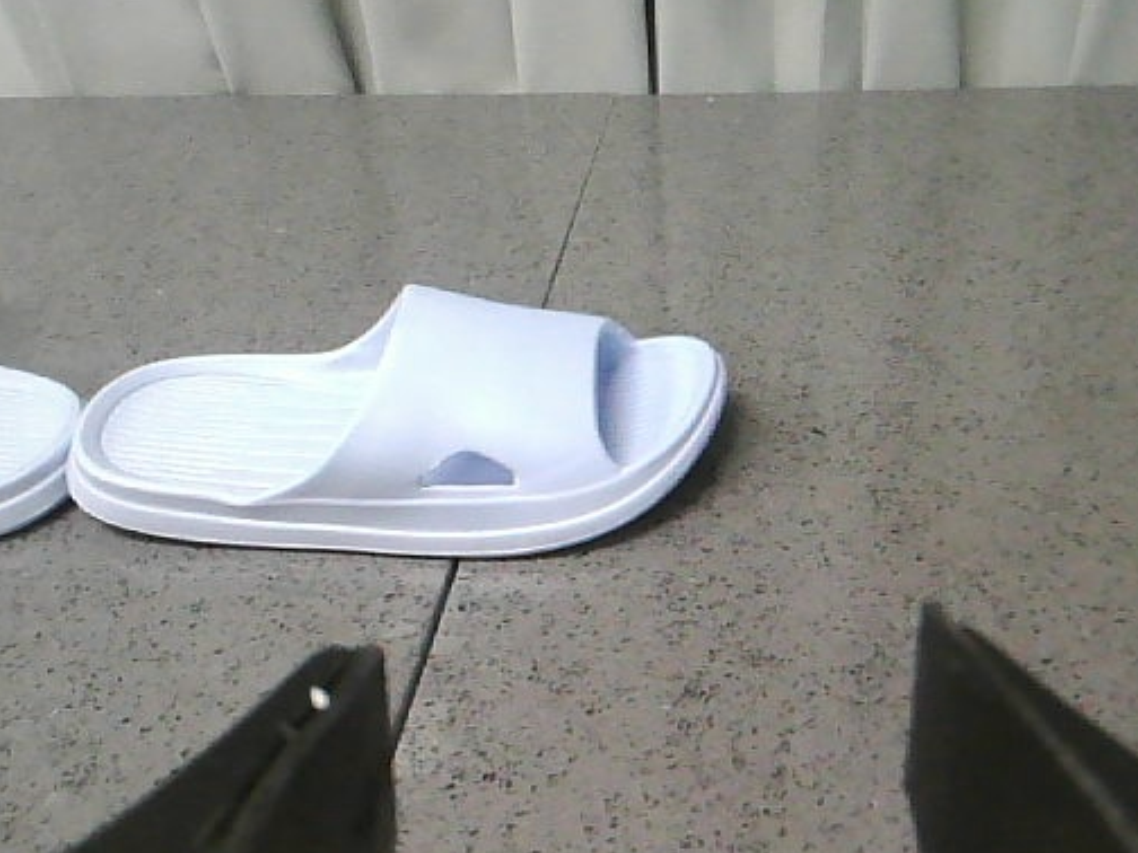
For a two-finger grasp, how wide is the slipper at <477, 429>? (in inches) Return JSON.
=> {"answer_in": 3.8}
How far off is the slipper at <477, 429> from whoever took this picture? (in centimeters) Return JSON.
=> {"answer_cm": 37.4}
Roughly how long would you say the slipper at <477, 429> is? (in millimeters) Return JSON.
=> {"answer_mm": 231}
